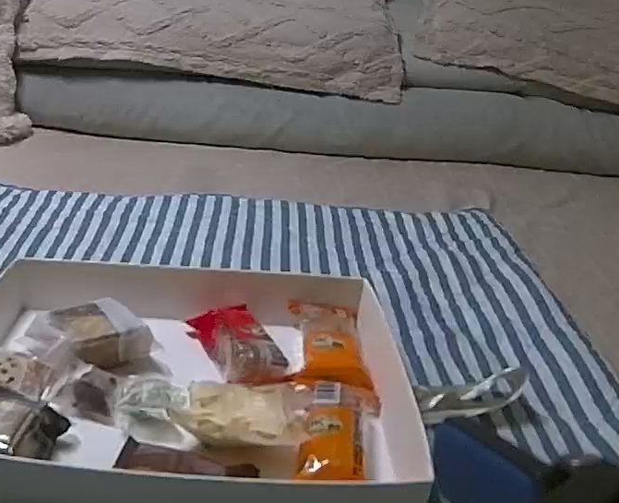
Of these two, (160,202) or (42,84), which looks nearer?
(160,202)

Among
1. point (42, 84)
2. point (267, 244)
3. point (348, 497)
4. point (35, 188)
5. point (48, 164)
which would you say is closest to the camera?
point (348, 497)

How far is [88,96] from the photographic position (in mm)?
1133

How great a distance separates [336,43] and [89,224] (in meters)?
0.636

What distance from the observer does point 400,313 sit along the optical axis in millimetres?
649

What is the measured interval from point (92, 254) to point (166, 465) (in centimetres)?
35.3

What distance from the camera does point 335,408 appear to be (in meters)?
0.440

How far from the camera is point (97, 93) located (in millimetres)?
1134

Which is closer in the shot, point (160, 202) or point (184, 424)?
point (184, 424)

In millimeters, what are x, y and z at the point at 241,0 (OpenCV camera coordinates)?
(-116, -459, 1190)

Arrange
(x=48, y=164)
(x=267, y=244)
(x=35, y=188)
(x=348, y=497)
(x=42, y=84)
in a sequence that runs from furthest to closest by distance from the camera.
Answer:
1. (x=42, y=84)
2. (x=48, y=164)
3. (x=35, y=188)
4. (x=267, y=244)
5. (x=348, y=497)

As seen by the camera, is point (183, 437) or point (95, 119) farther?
point (95, 119)

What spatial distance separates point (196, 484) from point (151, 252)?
411mm

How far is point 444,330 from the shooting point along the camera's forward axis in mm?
628

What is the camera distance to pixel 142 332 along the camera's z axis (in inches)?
19.91

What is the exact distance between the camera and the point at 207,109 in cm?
116.5

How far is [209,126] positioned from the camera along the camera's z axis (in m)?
1.171

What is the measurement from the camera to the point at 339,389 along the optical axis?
18.35 inches

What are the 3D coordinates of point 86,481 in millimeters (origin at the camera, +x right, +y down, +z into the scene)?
(-116, 123, 335)

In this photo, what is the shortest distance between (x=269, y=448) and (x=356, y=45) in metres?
0.931

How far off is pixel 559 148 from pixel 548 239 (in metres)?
0.422

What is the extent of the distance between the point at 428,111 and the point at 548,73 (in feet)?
0.873

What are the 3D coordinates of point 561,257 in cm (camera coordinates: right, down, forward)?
(33.0, 0.8, 85.1)
